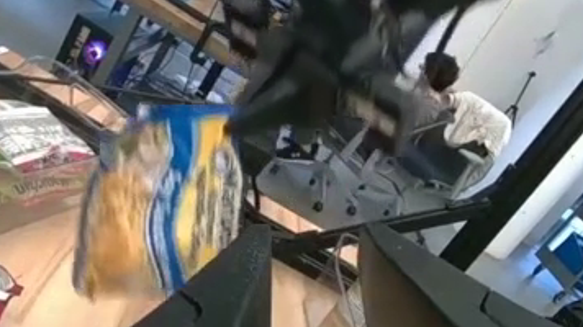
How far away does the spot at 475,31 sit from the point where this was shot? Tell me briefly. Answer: 441.1 centimetres, roughly.
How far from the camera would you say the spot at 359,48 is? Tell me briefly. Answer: Maybe 37.3 centimetres.
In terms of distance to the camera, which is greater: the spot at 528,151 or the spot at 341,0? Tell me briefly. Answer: Probably the spot at 528,151.
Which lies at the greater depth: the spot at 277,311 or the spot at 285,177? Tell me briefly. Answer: That's the spot at 285,177.
